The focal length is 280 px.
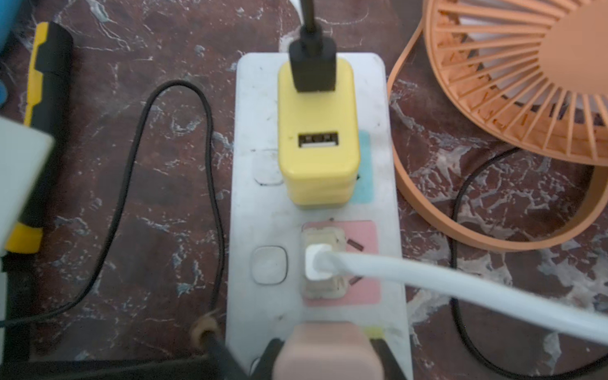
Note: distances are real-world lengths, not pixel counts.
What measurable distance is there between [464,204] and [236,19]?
0.18 meters

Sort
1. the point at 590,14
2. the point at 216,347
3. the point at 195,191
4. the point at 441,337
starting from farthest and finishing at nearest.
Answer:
the point at 195,191
the point at 441,337
the point at 590,14
the point at 216,347

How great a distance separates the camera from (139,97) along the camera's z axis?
0.18 metres

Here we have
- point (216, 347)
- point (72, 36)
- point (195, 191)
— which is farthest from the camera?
point (72, 36)

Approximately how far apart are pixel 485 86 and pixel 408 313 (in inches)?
4.49

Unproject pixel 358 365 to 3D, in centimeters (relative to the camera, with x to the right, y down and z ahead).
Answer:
(1.3, 3.7, 6.1)

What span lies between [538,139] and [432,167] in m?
0.05

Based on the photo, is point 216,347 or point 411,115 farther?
point 411,115

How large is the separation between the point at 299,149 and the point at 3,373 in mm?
116

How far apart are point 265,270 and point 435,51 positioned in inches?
4.81

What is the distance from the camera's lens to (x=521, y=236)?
0.491 ft

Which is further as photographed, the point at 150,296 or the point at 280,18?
the point at 280,18

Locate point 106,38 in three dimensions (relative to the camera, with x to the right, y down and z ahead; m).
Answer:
(-0.126, -0.091, 0.191)

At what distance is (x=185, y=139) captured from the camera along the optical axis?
0.565 feet

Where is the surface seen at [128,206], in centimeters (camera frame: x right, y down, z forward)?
(-9.7, 0.9, 16.3)

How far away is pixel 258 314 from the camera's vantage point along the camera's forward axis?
0.388 feet

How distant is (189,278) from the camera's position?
6.00 inches

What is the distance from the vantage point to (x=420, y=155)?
0.16 m

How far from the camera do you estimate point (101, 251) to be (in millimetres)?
156

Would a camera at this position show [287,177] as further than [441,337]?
No

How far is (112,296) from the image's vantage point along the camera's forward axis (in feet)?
0.50

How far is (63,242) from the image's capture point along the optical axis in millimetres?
160

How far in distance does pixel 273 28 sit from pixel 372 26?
67 millimetres
